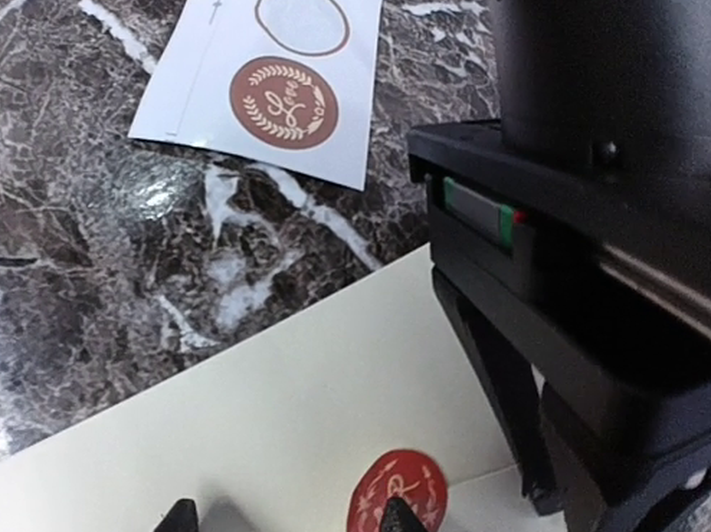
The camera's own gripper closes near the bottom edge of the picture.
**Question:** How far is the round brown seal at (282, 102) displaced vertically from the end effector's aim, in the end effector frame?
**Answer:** 7.2 cm up

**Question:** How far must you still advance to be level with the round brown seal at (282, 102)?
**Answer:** around 8.2 cm

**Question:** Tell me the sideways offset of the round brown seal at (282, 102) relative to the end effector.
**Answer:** 0.2 cm to the left

